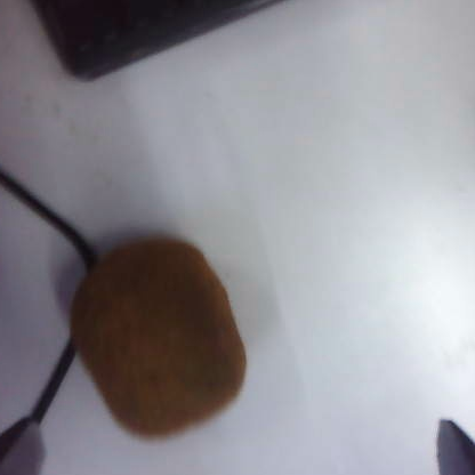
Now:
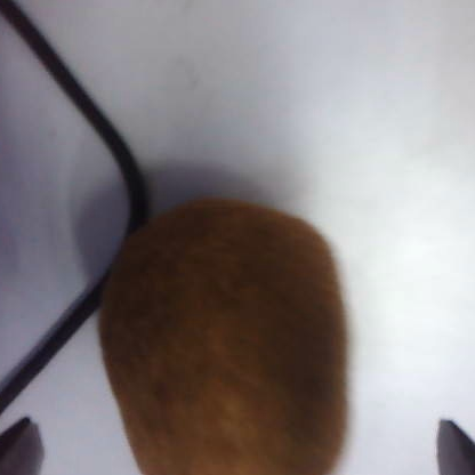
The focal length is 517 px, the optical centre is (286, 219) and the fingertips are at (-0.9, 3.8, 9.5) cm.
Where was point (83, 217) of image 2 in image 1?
[60, 285]
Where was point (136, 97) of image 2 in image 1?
[77, 200]
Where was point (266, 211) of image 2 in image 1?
[163, 243]
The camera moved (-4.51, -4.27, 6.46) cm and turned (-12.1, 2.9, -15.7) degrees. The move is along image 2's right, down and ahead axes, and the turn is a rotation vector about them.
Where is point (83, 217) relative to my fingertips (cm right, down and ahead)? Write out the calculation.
Match in image 1: (60, 285)
Lens distortion: small
With the camera's turn undone = (60, 285) rotated by (12.1, -2.9, 15.7) degrees = (32, 108)
Shift in y = 108 - 217 = -109 px
Pixels from centre = 108 - 219 = -111 px
Depth = (focal length × move down - pixels from centre × move ahead) / shift = (517 × (-4.27) - (-111) × 6.46) / (-109) = (-2207.59 - (-717.06)) / (-109) = -1490.53 / (-109) = 13.7 cm
Right of the camera = (x - centre x) × depth / focal length = (83 - 286) × 13.7 / 517 = -5.4 cm
Down from the camera = (y - centre y) × depth / focal length = (217 - 219) × 13.7 / 517 = -0.1 cm
From the fingertips = (right, down, depth) - fingertips = (-5.4, -0.1, 13.7) - (-0.9, 3.8, 9.5) = (-4.5, -3.9, 4.2) cm
Between the fingers? no
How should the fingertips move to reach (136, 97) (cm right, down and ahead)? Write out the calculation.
Match in image 1: (77, 200)
Lens distortion: small
With the camera's turn undone = (77, 200) rotated by (12.1, -2.9, 15.7) degrees = (66, 23)
Shift in y = 23 - 97 = -74 px
Pixels from centre = 23 - 219 = -196 px
Depth = (focal length × move down - pixels from centre × move ahead) / shift = (517 × (-4.27) - (-196) × 6.46) / (-74) = (-2207.59 - (-1266.16)) / (-74) = -941.43 / (-74) = 12.7 cm
Right of the camera = (x - centre x) × depth / focal length = (136 - 286) × 12.7 / 517 = -3.7 cm
Down from the camera = (y - centre y) × depth / focal length = (97 - 219) × 12.7 / 517 = -3.0 cm
From the fingertips = (right, down, depth) - fingertips = (-3.7, -3.0, 12.7) - (-0.9, 3.8, 9.5) = (-2.8, -6.8, 3.2) cm
Between the fingers? no
